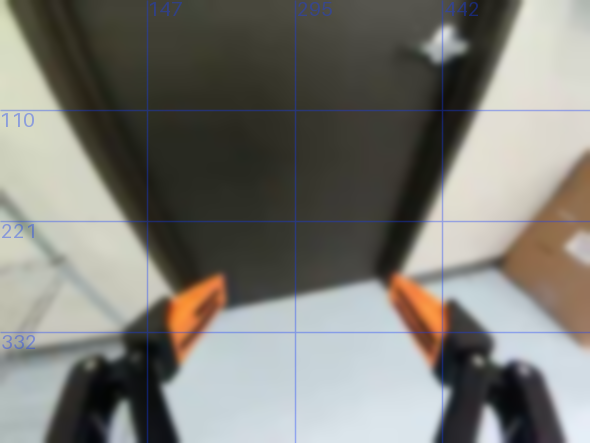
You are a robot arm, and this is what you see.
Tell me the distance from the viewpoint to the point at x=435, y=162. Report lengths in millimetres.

Approximately 737 mm

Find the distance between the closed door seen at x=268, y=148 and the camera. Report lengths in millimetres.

Approximately 650 mm

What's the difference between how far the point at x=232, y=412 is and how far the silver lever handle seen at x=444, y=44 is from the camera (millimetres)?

Approximately 234 mm

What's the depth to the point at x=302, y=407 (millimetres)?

Approximately 754 mm

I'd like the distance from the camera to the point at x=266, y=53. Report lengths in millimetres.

Approximately 508 mm

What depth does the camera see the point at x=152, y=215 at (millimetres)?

Approximately 669 mm

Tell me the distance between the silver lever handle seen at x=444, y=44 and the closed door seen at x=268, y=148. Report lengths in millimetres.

Approximately 496 mm

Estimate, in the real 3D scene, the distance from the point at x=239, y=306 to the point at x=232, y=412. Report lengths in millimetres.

Approximately 417 mm

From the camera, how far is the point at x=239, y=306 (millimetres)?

Approximately 1063 mm

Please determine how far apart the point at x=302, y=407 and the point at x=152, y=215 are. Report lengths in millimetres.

Approximately 805 mm

